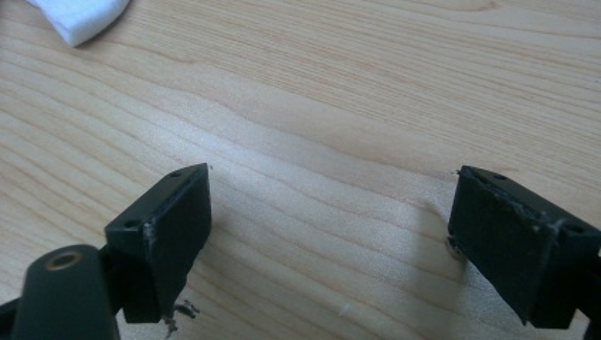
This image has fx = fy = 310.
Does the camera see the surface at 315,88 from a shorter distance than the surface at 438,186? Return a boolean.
False
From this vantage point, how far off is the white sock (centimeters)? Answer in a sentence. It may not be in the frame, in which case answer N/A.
It's roughly 13.4 cm from the lens.
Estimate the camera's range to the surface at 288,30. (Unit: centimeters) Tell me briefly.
Looks like 14.8 cm.
